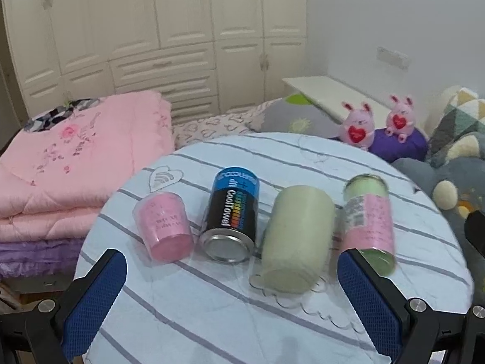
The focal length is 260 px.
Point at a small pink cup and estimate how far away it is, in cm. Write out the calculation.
Location: (161, 218)
Edge pixels: (154, 193), (173, 261)
Size in the image = √((173 - 154)² + (261 - 193)²) = 71 px
True size ≈ 8.5 cm
Distance = focal length · true size / size in the image = 260 · 8.5 / 71 = 31.1 cm
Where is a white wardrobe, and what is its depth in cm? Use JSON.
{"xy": [181, 1], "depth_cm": 145.4}
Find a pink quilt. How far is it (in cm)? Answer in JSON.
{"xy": [52, 180], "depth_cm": 71.0}
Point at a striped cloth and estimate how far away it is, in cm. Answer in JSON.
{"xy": [197, 356], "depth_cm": 20.1}
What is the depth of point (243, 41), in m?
1.750
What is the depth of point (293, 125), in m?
1.193
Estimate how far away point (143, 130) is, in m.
1.014
